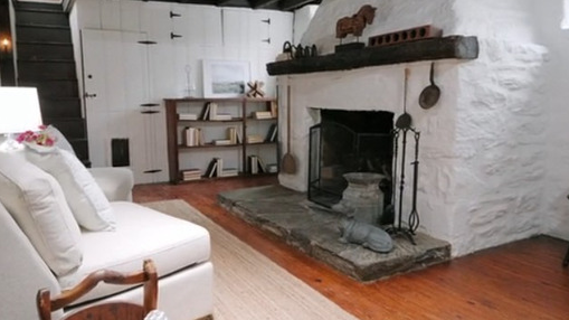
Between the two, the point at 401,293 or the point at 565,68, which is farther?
the point at 565,68

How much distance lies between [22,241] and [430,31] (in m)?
2.67

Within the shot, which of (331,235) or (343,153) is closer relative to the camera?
(331,235)

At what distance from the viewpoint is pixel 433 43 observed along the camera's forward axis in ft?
9.40

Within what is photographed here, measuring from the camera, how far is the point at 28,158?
74.8 inches

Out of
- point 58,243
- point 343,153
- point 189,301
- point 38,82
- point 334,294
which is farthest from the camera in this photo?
point 38,82

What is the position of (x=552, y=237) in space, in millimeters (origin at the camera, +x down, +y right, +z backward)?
(607, 2061, -3463)

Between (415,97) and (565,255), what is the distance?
1.48 metres

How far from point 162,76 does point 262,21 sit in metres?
1.67

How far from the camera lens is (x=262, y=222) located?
11.7ft

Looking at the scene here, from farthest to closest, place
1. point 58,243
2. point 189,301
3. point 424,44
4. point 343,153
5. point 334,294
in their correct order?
point 343,153 > point 424,44 > point 334,294 > point 189,301 > point 58,243

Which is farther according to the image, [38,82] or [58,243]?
[38,82]

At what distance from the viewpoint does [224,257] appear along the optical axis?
292 centimetres

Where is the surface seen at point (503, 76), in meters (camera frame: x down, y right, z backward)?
(-0.58, 1.51, -3.12)

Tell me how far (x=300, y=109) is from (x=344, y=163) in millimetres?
740

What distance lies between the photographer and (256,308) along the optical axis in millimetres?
2230

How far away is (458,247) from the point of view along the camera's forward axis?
304cm

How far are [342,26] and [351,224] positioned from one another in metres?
1.70

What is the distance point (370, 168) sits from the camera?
3877 mm

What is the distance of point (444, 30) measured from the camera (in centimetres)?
296

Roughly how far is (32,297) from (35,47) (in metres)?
5.20

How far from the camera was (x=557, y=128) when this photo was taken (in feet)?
11.2

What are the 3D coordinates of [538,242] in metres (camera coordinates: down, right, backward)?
(0.63, 1.90, -3.37)
